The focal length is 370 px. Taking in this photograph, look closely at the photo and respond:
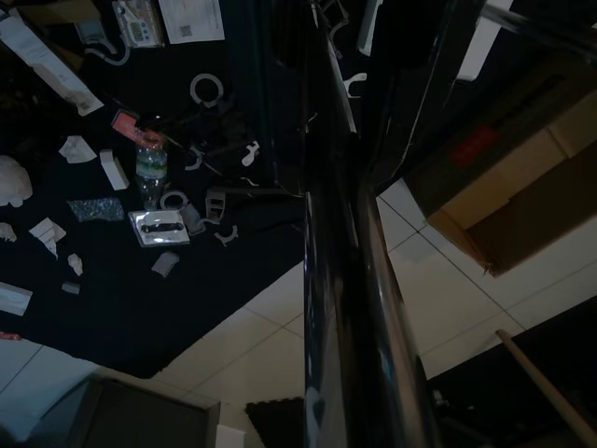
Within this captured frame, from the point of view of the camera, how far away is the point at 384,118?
0.074m

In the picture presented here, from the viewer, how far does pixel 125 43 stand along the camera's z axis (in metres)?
0.671

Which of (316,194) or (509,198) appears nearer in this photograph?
(316,194)

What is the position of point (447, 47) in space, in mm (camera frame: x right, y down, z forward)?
(24, -28, 62)

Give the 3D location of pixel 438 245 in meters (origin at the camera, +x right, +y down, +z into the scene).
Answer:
(0.383, 0.057, 1.038)

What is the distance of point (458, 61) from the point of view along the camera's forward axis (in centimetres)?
6.3

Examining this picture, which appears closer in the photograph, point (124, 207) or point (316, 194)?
point (316, 194)

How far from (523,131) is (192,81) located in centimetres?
61.8

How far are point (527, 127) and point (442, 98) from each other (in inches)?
29.38

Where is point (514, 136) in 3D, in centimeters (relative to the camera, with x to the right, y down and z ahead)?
(39.7, -15.9, 69.8)

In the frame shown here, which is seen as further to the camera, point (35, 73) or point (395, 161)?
point (35, 73)

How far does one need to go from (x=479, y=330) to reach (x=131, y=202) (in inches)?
45.81

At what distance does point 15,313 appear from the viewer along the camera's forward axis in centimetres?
105.2

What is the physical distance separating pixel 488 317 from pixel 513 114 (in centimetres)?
76.7

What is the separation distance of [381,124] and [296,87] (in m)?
0.019

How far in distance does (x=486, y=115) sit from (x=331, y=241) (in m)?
0.840

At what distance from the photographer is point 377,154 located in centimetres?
8.1

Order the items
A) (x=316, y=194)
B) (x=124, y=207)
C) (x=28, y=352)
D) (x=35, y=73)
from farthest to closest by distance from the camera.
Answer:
1. (x=28, y=352)
2. (x=124, y=207)
3. (x=35, y=73)
4. (x=316, y=194)

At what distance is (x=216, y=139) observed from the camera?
0.776 meters

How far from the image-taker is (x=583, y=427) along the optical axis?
3.507 ft

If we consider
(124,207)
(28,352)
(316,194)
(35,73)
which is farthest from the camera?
(28,352)

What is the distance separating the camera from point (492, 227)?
37.24 inches

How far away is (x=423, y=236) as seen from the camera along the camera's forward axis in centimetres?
101.3
